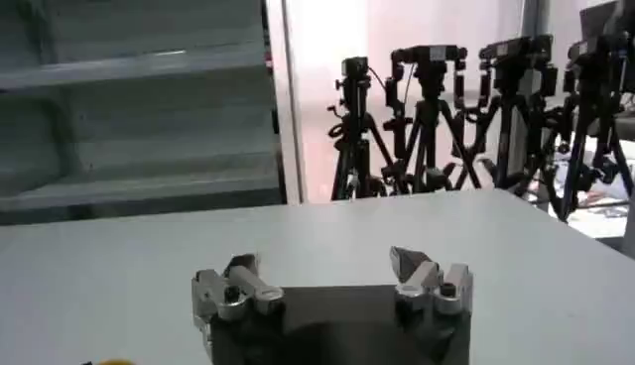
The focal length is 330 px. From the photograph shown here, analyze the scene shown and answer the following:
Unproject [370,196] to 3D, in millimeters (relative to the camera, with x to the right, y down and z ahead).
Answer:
(158, 26, 1058)

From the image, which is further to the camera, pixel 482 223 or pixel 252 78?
pixel 252 78

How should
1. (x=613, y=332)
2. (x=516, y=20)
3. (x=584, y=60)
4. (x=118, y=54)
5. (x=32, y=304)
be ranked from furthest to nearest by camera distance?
(x=516, y=20) → (x=118, y=54) → (x=584, y=60) → (x=32, y=304) → (x=613, y=332)

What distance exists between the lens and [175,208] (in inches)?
54.48

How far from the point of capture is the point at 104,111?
4.300 feet

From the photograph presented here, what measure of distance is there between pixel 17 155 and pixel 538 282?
4.945ft

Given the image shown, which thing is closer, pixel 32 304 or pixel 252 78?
pixel 32 304

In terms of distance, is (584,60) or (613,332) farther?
(584,60)

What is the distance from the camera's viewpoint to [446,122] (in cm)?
115.5

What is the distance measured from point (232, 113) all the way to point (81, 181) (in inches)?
23.60

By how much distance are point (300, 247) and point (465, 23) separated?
1.46 m

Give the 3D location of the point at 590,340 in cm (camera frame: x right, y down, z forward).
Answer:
(20.0, 11.2, 24.1)

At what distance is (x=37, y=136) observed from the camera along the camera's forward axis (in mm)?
1204

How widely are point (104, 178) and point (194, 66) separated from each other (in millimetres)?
603

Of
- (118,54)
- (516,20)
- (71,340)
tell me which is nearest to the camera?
(71,340)

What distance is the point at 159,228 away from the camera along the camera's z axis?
0.51 meters

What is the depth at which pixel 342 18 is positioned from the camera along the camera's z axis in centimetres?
136.0

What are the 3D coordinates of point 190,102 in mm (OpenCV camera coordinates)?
(-519, -342, 1301)

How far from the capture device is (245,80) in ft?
4.20

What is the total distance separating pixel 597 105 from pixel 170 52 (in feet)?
5.02

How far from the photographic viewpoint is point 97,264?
1.348 feet

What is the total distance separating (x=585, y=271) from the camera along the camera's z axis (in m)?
0.32

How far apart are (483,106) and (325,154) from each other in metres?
0.65
